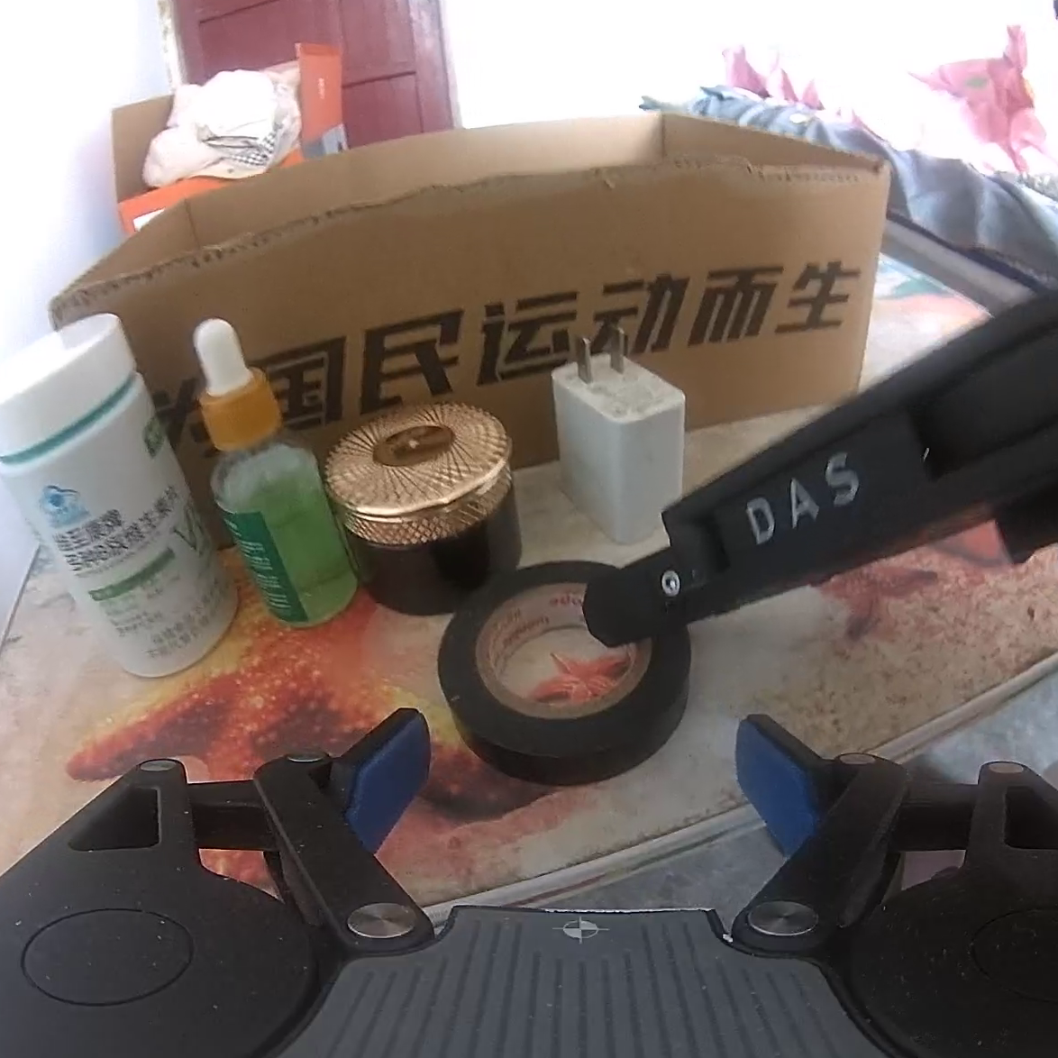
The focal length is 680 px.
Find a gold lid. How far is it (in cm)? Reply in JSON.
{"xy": [418, 474], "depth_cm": 17.9}
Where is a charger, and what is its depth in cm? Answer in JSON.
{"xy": [618, 417], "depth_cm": 18.9}
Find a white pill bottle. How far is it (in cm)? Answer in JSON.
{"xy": [77, 442], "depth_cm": 13.4}
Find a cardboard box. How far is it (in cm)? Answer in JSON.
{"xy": [424, 267], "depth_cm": 18.7}
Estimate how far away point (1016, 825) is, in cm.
7.5
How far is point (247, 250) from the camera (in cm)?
16.3
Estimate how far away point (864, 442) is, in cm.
7.6
